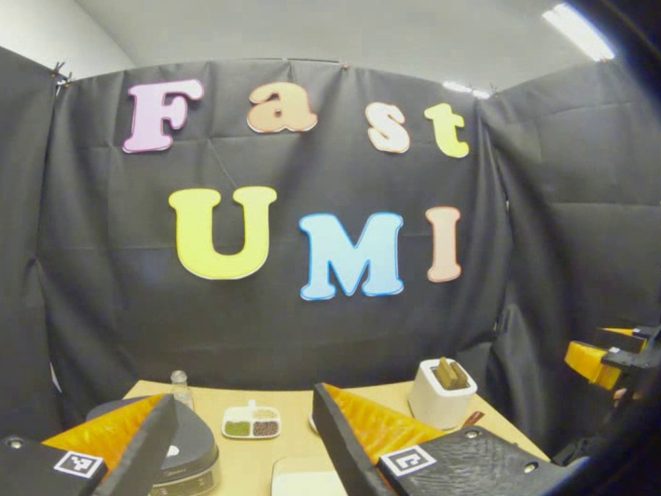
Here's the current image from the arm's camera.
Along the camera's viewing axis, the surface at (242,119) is 0.967 meters out.
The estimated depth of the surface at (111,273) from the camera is 0.839 meters.
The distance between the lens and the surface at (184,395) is 0.671 meters.
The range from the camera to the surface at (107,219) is 0.835 meters.
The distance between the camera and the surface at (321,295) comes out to 1.031 meters.
